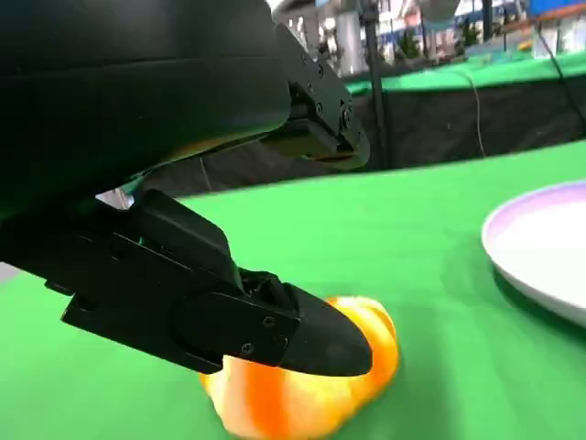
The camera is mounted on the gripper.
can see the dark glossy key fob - False.
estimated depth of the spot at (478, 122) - 35.4 inches.
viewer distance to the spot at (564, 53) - 32.5 inches.
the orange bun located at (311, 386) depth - 6.0 inches.
